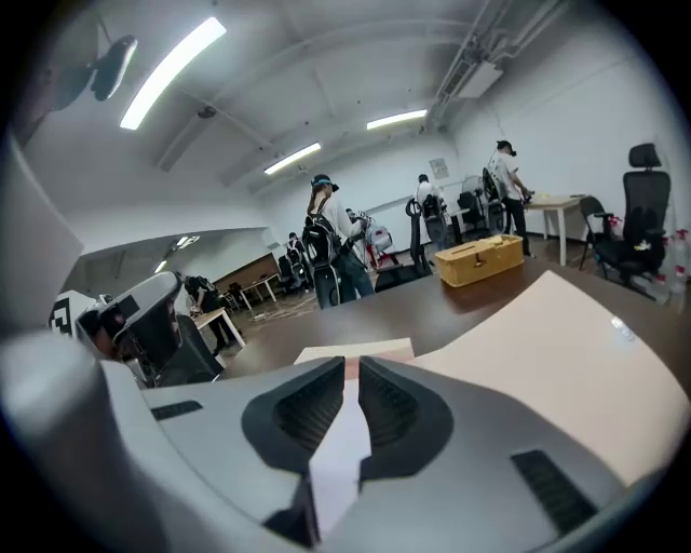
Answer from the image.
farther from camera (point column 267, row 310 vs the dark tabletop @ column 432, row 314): point column 267, row 310
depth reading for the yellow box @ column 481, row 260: 1.4 feet
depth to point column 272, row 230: 14.4 feet
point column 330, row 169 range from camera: 12.5 feet
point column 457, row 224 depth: 10.1 feet
